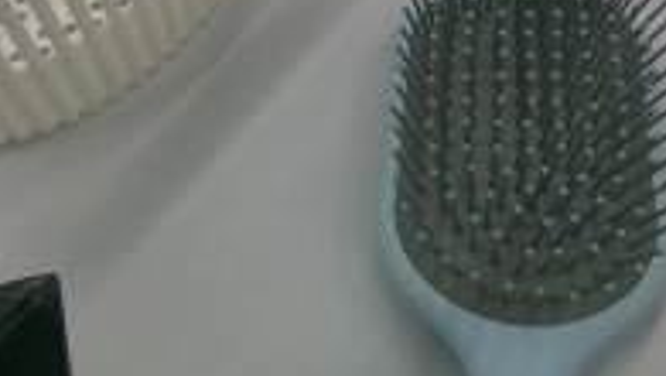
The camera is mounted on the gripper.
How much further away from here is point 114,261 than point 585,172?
Roughly 3.5 centimeters.
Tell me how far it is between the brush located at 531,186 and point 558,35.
I get 4.6 centimeters.
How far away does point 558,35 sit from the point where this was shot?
Around 19.3 centimeters.
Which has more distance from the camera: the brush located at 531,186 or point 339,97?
Probably point 339,97.
